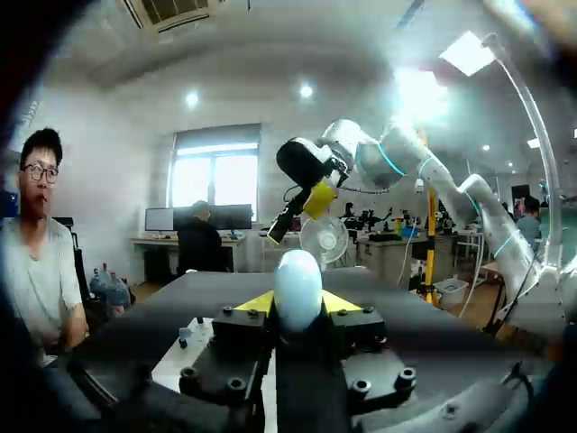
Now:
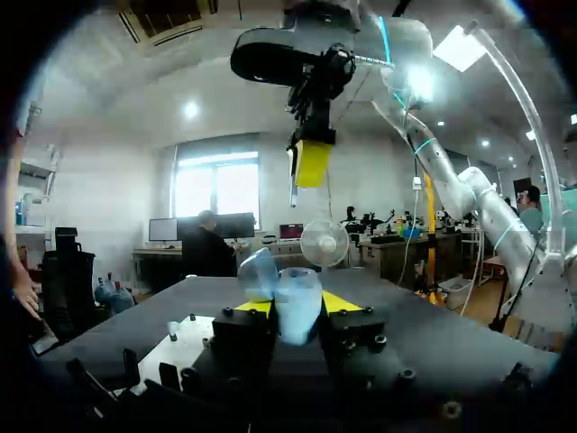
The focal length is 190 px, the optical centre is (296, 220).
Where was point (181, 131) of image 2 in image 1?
[181, 119]
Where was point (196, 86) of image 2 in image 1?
[200, 75]
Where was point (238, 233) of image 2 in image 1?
[235, 224]
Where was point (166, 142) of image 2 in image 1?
[165, 130]
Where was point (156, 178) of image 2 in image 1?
[154, 166]
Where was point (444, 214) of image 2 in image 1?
[442, 215]
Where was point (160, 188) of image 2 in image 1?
[158, 176]
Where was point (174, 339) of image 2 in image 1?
[184, 346]
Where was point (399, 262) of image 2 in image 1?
[397, 261]
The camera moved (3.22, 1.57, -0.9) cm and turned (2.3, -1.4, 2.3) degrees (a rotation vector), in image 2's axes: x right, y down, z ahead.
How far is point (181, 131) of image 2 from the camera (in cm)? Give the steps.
Same point in image 1: (181, 119)
Lens distortion: too large to triangulate
Depth by eye ≈ 230.7 cm
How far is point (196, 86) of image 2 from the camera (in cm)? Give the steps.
Same point in image 1: (200, 75)
Lens distortion: too large to triangulate
Depth by eye ≈ 151.3 cm
